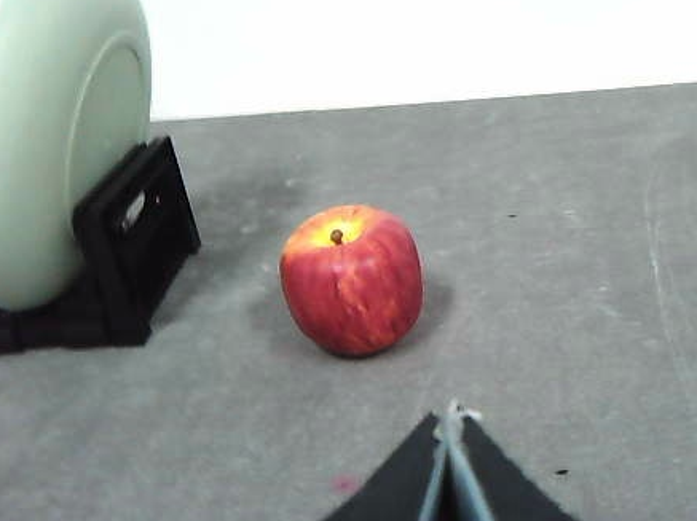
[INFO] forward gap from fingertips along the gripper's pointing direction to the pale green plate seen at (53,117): 8.8in
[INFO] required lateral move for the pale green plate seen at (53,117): Left
